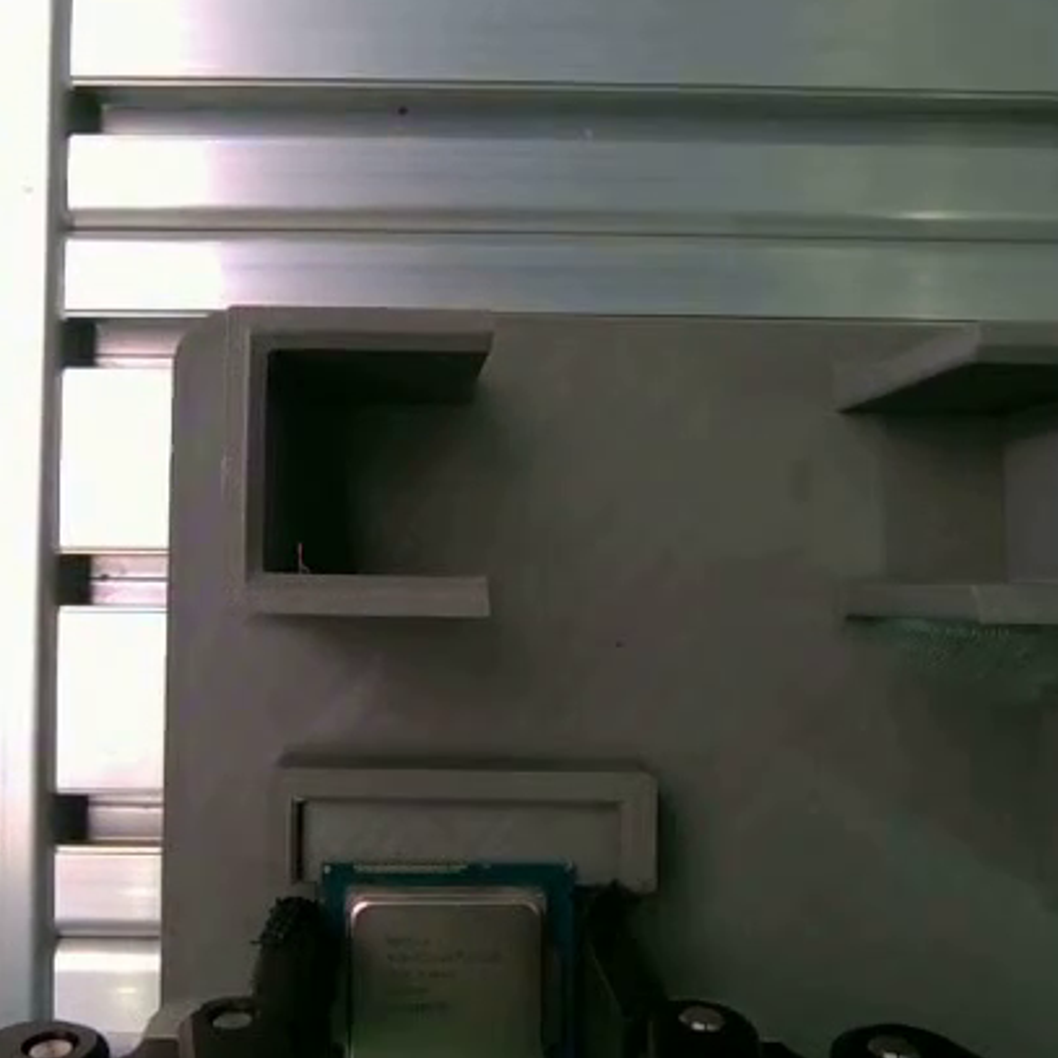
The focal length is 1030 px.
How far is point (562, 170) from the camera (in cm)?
17.8
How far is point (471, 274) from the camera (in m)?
0.176
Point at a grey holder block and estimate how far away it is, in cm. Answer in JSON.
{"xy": [1048, 456], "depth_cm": 15.5}
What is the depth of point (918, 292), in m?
0.176
